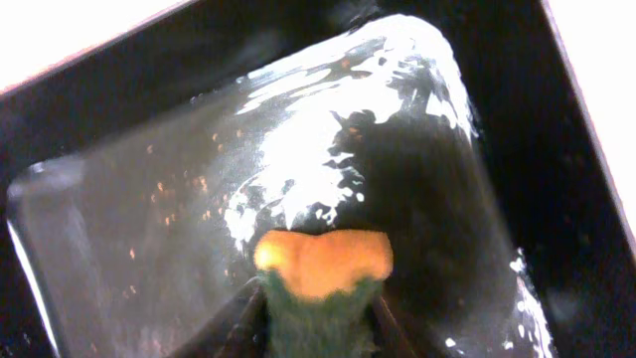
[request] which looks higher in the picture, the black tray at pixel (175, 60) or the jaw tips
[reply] The black tray at pixel (175, 60)
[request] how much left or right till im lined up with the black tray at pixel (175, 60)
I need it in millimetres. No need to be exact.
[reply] 42 millimetres to the left
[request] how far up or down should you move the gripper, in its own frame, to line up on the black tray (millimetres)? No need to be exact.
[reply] 63 millimetres up
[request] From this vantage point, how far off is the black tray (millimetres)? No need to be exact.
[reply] About 96 millimetres
